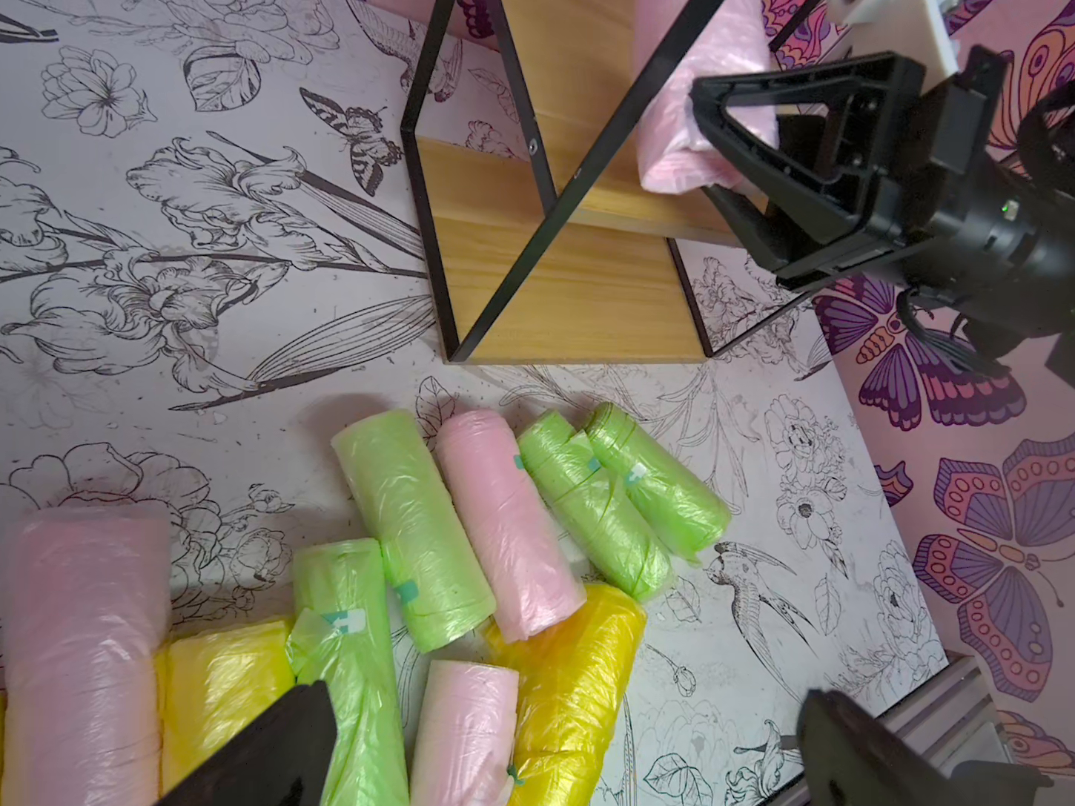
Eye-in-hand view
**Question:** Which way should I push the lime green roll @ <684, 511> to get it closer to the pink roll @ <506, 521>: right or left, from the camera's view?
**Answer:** Left

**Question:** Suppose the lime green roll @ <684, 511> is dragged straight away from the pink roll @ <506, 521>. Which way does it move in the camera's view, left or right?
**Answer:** Right

